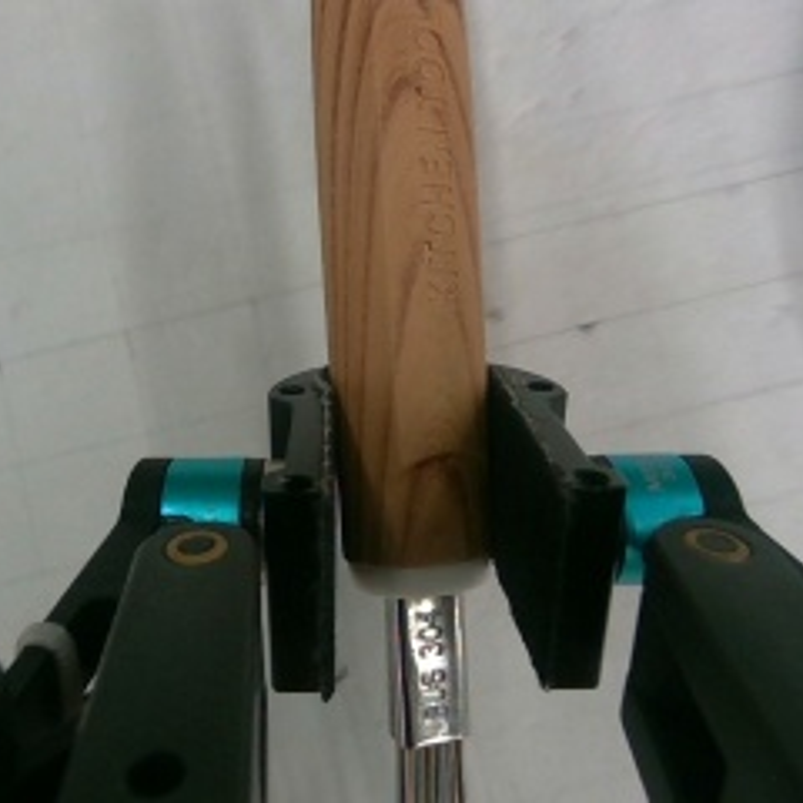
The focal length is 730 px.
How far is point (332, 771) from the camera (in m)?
0.127
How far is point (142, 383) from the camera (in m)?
0.134
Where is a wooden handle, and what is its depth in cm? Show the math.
Position in the image: (389, 41)
Edge pixels: (325, 286), (479, 278)
Apparent size = sqrt((479 - 325)**2 + (286 - 278)**2) = 154 px
Actual size ~ 2.0 cm
Depth = focal length * actual size / apparent size = 730 * 2.0 / 154 = 9.5 cm
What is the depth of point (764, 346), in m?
0.136
